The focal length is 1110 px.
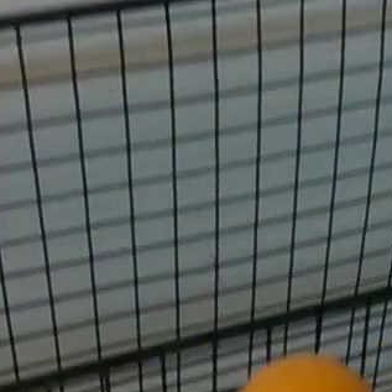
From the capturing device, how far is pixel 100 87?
13.99 inches

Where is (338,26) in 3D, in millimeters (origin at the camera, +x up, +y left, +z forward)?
(57, -48, 373)

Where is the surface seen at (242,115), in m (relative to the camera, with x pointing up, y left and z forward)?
(0.027, -0.016, 0.381)

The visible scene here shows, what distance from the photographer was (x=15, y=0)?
0.33 metres

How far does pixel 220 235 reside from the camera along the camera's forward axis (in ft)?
1.34

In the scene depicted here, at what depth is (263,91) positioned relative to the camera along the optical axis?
0.38 m

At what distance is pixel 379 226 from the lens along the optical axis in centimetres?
43.0

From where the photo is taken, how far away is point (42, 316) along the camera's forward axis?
0.40 m

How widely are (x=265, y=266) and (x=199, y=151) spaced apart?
63mm

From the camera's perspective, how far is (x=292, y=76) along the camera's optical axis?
378 millimetres

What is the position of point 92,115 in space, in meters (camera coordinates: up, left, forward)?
(0.026, 0.033, 0.361)

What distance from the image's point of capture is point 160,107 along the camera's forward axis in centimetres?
36.7

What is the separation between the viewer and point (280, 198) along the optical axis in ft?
1.34

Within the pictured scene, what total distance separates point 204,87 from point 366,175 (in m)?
0.08

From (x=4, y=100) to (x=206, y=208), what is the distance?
0.285 feet
